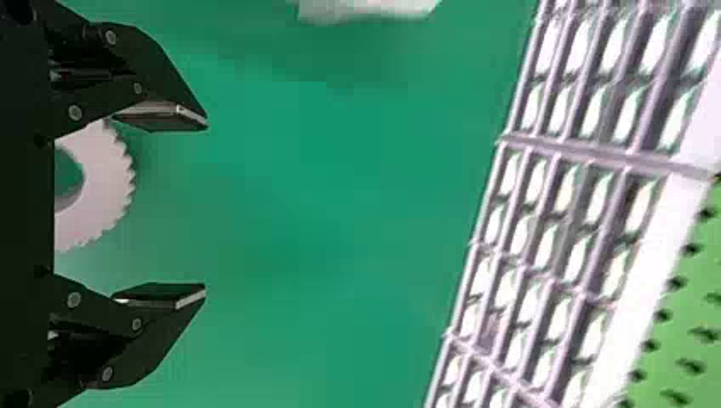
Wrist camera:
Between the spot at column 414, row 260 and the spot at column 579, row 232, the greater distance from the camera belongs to the spot at column 414, row 260.
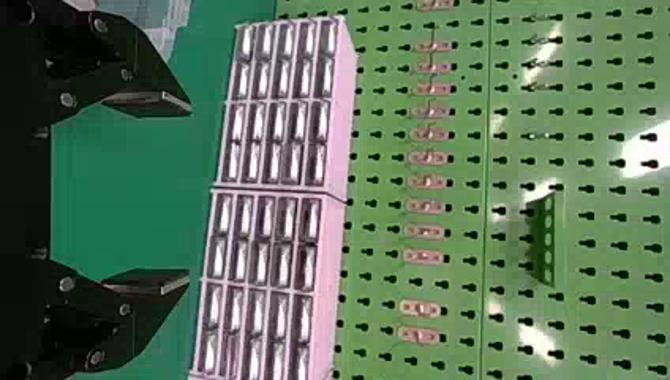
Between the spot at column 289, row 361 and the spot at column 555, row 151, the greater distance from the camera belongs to the spot at column 555, row 151.
